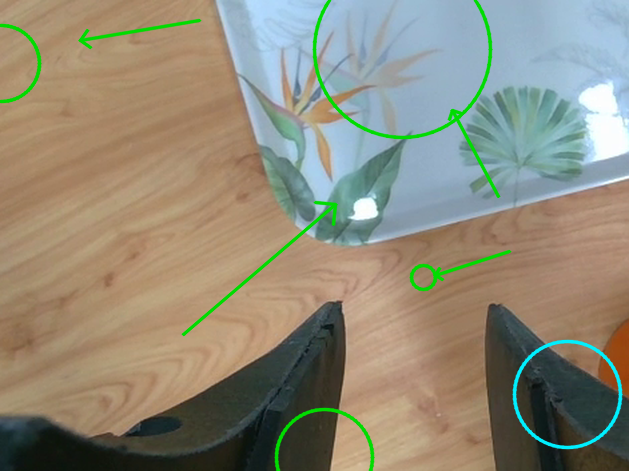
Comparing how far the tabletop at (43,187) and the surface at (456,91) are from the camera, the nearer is the surface at (456,91).
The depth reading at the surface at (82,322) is 37.8 cm.
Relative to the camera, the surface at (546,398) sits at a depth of 8.1 cm.
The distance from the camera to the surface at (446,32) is 31.2 cm.
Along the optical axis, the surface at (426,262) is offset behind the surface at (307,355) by 23.2 cm.
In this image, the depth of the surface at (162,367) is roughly 37.3 cm.
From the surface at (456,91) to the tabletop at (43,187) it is 24.6 cm.
